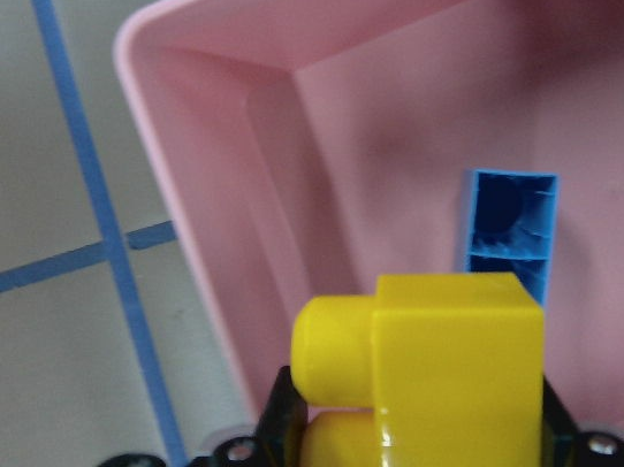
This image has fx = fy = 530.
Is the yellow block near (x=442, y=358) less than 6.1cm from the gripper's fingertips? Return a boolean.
True
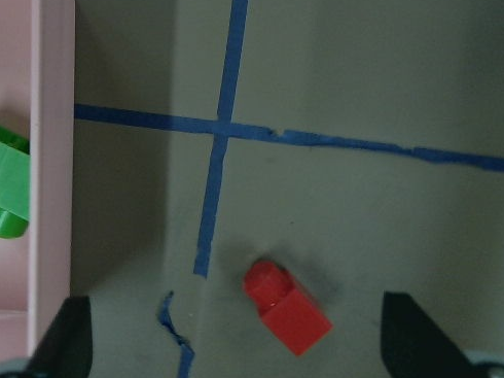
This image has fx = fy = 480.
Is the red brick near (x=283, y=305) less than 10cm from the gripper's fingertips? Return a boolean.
False
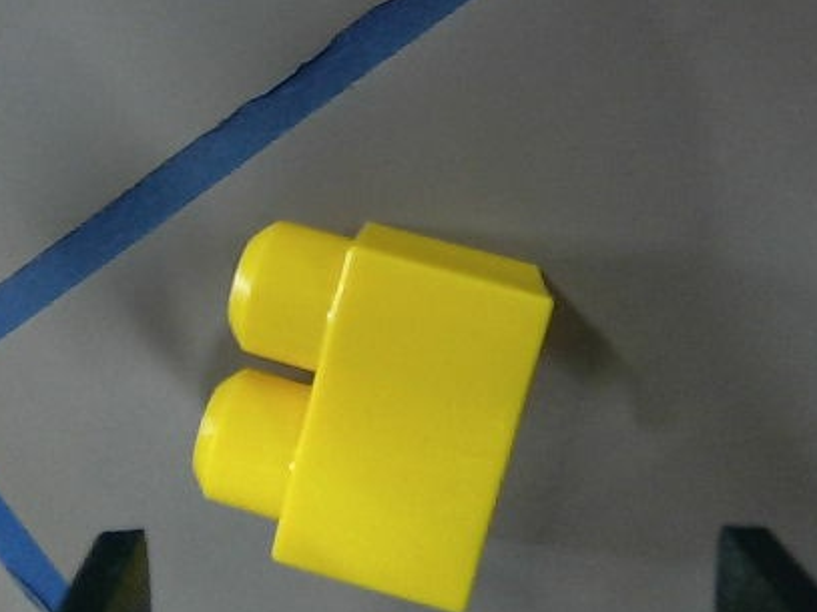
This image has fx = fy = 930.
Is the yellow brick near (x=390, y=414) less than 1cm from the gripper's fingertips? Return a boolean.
False
